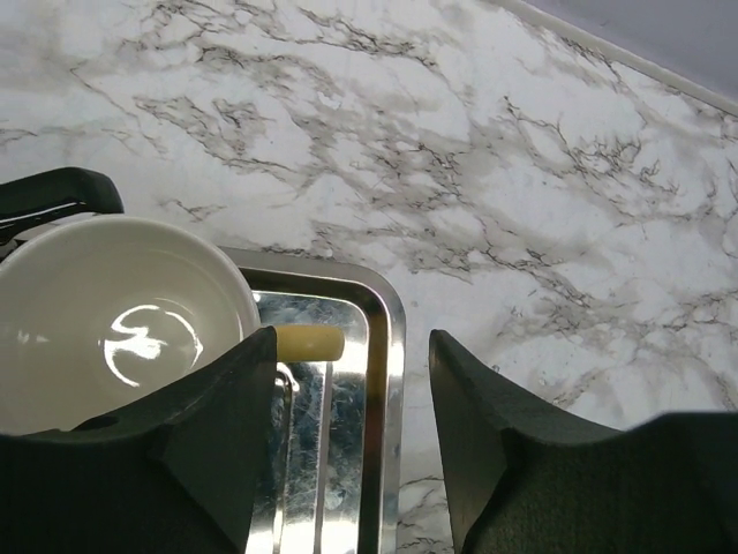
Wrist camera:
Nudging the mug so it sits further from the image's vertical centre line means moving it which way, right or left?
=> left
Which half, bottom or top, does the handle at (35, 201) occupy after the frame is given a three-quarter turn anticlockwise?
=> top
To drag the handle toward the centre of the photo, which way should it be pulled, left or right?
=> right
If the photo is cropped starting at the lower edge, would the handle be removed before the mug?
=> no
